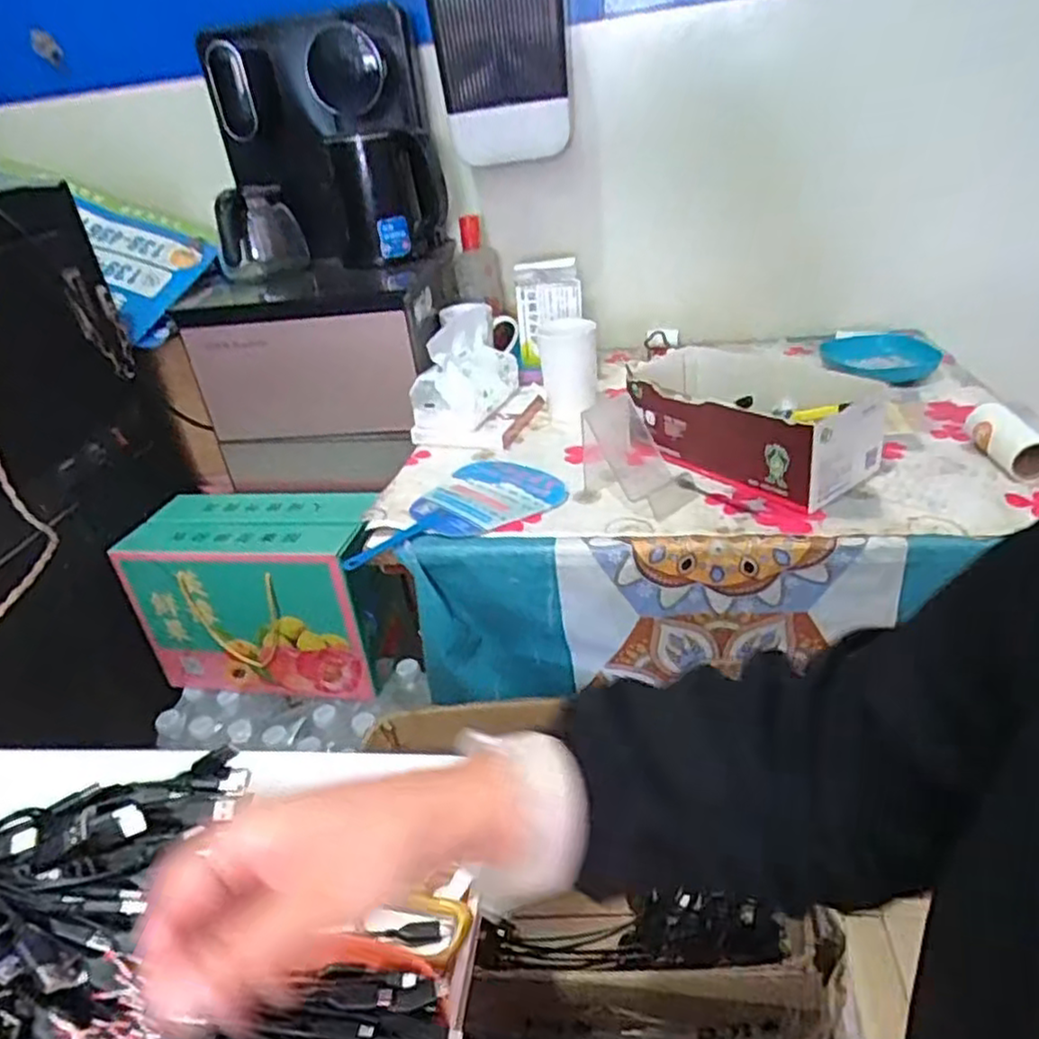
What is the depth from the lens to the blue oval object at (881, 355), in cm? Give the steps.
Opposite edges: (820, 357), (943, 357)
Physical size across the line of sight ≈ 17.0 cm
Apparent size = 943 − 820 = 123 px
Focal length ≈ 720 px
Distance from the camera = focal length × physical size / apparent size = 720 × 17.0 / 123 = 99.5 cm
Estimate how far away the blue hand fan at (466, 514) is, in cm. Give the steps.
Opposite edges: (342, 565), (565, 485)
Physical size across the line of sight ≈ 26.1 cm
Apparent size = √((565 − 342)² + (565 − 485)²) = 237 px
Distance from the camera = focal length × physical size / apparent size = 720 × 26.1 / 237 = 79.3 cm
